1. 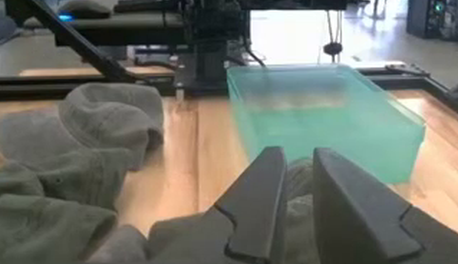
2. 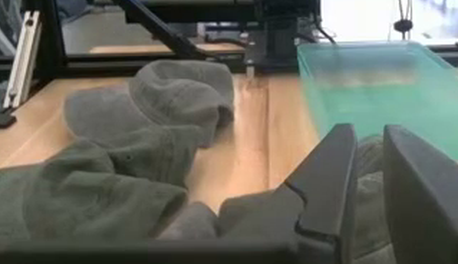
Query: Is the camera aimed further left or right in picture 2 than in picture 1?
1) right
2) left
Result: 2
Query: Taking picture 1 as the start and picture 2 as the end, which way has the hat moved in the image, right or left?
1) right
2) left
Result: 1
